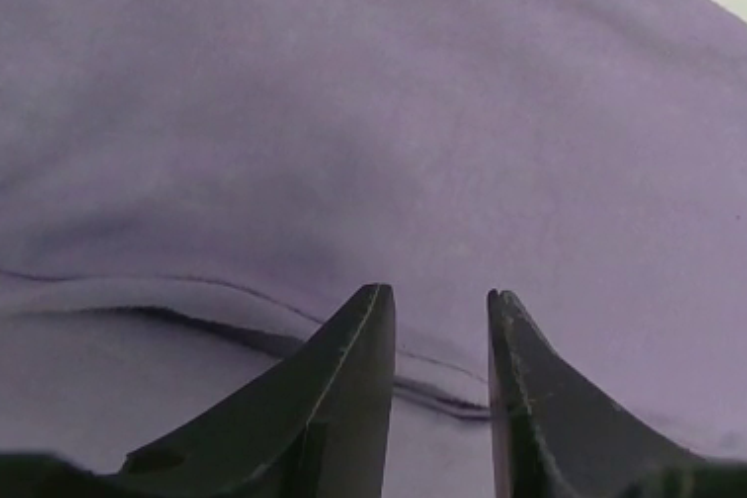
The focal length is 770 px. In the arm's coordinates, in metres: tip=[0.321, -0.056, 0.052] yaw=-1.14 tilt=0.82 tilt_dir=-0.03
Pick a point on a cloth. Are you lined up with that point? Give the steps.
Cloth: pixel (206, 42)
Going straight down, the gripper lands at: (365, 255)
Offset right in the image ≈ -0.036 m
Offset up in the image ≈ 0.049 m
Image right, in the arm's axes = (cos(yaw), sin(yaw)) = (cos(-1.14), sin(-1.14)) = (0.418, -0.909)
Image up, in the arm's axes = (-sin(yaw), cos(yaw)) = (0.909, 0.418)
Move = offset right * image right + offset up * image up = -0.036 * (0.418, -0.909) + 0.049 * (0.909, 0.418) = (0.029, 0.053) m
Target = tip + move = (0.321, -0.056) + (0.029, 0.053) = (0.350, -0.003) m
Length of the move = sqrt(0.029^2 + 0.053^2) = 0.060 m
Lined up (within 0.02 m)? 0.060 >= 0.02, so no
